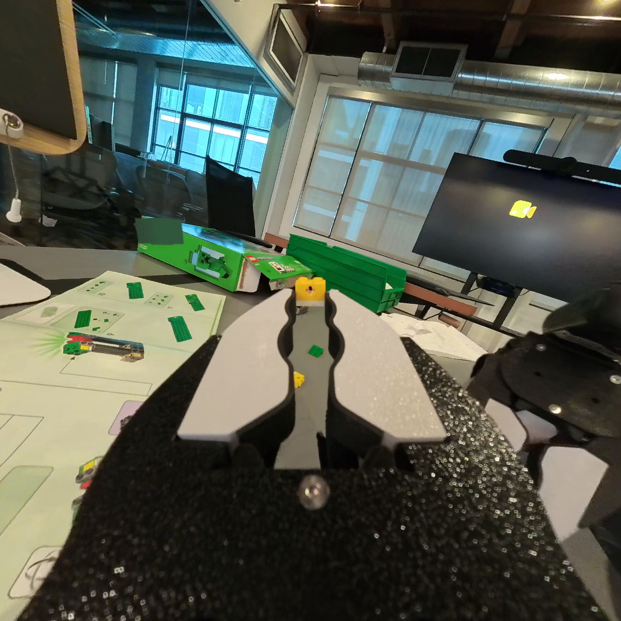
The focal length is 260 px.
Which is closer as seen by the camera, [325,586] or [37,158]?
[325,586]

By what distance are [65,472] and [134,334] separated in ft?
0.51

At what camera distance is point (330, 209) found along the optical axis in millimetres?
4386

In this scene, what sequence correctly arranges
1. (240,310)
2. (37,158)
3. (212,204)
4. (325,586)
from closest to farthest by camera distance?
(325,586)
(240,310)
(212,204)
(37,158)

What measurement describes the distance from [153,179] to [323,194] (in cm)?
247.5

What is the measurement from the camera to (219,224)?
1347mm

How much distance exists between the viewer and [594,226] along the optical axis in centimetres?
217.9

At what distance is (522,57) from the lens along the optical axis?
2.89 metres

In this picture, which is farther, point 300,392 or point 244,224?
point 244,224

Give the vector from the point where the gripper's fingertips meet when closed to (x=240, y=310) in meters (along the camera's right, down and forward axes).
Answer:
(-0.117, 0.009, 0.289)

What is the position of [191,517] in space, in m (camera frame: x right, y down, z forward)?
(-0.021, 0.037, 0.046)

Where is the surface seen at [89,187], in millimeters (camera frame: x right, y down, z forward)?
(-2121, -1184, 2499)

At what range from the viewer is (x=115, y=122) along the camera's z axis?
14.963 ft

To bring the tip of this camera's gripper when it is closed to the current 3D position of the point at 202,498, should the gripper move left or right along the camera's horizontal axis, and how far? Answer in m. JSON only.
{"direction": "left", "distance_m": 0.020}

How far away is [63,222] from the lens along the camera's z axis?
8.040 ft

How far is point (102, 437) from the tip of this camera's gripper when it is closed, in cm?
15.7

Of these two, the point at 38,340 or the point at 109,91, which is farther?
the point at 109,91

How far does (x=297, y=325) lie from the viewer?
44.7 cm

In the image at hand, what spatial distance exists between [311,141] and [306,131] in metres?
0.18

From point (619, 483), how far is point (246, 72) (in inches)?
228.00

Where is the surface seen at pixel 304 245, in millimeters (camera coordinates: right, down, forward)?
(-15, -167, 665)

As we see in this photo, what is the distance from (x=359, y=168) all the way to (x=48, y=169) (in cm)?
374.3

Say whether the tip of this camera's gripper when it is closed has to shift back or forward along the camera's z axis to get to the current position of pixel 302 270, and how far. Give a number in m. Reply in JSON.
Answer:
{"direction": "forward", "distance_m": 0.458}

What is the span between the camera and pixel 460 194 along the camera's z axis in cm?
248.3

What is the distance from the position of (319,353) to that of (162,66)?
6.23 meters

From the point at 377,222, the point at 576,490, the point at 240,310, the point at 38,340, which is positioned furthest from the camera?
the point at 377,222

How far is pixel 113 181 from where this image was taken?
3.07 metres
